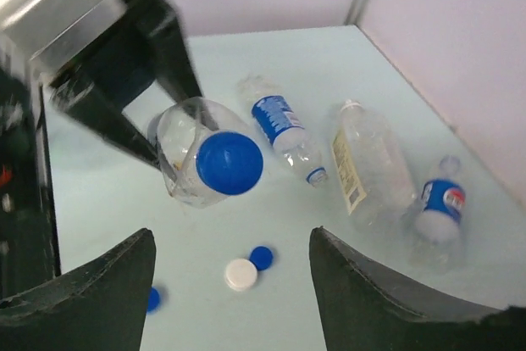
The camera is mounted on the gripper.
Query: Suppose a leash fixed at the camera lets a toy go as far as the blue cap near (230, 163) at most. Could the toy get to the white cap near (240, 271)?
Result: no
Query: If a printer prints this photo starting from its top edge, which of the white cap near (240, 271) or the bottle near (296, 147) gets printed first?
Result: the bottle
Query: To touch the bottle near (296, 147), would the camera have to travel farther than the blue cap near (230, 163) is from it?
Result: yes
